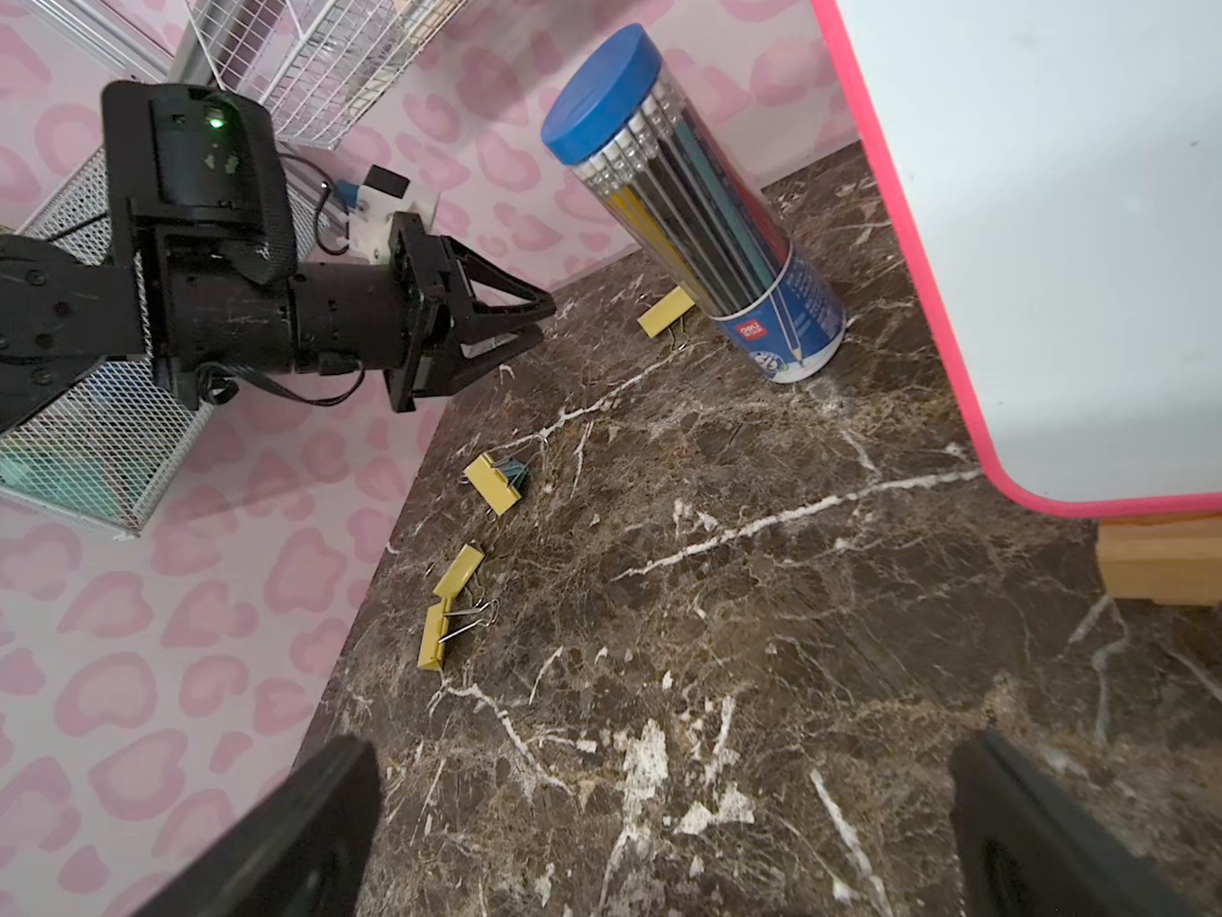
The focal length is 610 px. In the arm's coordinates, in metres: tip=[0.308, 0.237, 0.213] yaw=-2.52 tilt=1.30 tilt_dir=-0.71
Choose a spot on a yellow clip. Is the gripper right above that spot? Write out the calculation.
Yellow clip: at (663, 307)
Spot straight below the gripper: (1040, 911)
Gap right in the image ≈ -0.135 m
Gap up in the image ≈ 0.394 m
Image right, in the arm's axes = (cos(yaw), sin(yaw)) = (cos(-2.52), sin(-2.52)) = (-0.813, -0.582)
Image up, in the arm's axes = (-sin(yaw), cos(yaw)) = (0.582, -0.813)
Move = gap right × image right + gap up × image up = -0.135 × (-0.813, -0.582) + 0.394 × (0.582, -0.813) = (0.339, -0.242) m
Goal = tip + move = (0.308, 0.237) + (0.339, -0.242) = (0.647, -0.005) m
Distance to move = √(0.339² + (-0.242)²) = 0.417 m
Lined up (within 0.02 m)? 0.417 ≥ 0.02, so no
